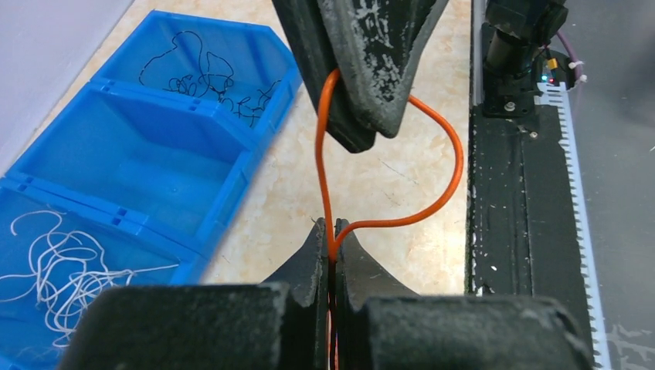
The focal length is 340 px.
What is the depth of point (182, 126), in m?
0.438
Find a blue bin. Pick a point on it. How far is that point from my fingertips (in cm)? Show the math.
Where the fingertips would meet: pixel (332, 228), depth ≈ 14.9 cm
Blue bin: pixel (212, 63), depth ≈ 54.4 cm
Ahead = object depth - fingertip depth = 54.4 - 14.9 = 39.5 cm
Right of the fingertips ≈ -19.7 cm
Down from the fingertips ≈ -21.9 cm
Distance = √(ahead² + right² + down²) = √(39.5² + (-19.7)² + (-21.9)²) = 49.3 cm
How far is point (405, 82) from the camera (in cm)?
7.5
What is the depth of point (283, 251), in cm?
41.9
